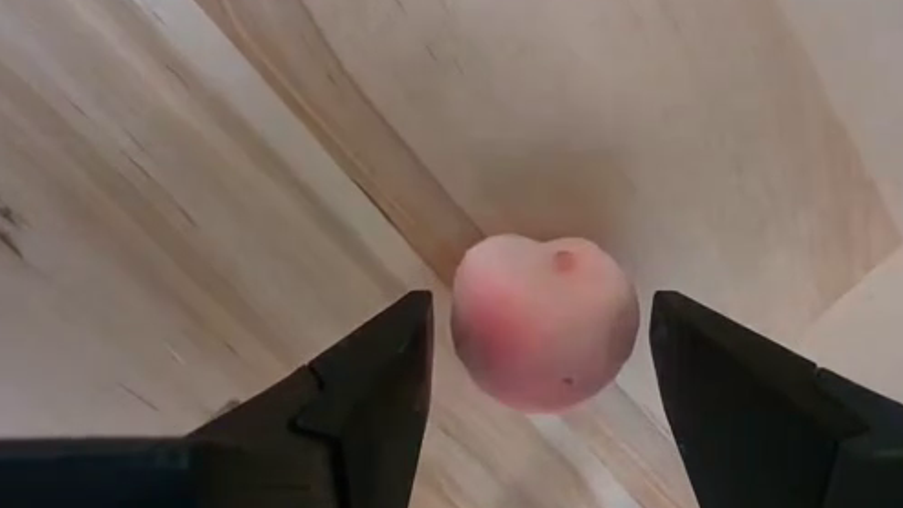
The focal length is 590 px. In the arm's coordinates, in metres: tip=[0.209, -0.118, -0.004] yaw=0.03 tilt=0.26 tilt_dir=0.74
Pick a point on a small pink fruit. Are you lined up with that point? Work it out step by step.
Small pink fruit: at (545, 298)
Going straight down, the gripper lands at: (553, 321)
Error right in the image ≈ -0.005 m
Error up in the image ≈ 0.007 m
Image right, in the arm's axes = (cos(yaw), sin(yaw)) = (cos(0.03), sin(0.03)) = (1.000, 0.030)
Image up, in the arm's axes = (-sin(yaw), cos(yaw)) = (-0.030, 1.000)
Move = error right · image right + error up · image up = -0.005 · (1.000, 0.030) + 0.007 · (-0.030, 1.000) = (-0.005, 0.007) m
Target = tip + move = (0.209, -0.118) + (-0.005, 0.007) = (0.204, -0.111) m
Distance to move = √((-0.005)² + 0.007²) = 0.009 m
Lined up (within 0.02 m)? 0.009 < 0.02, so yes
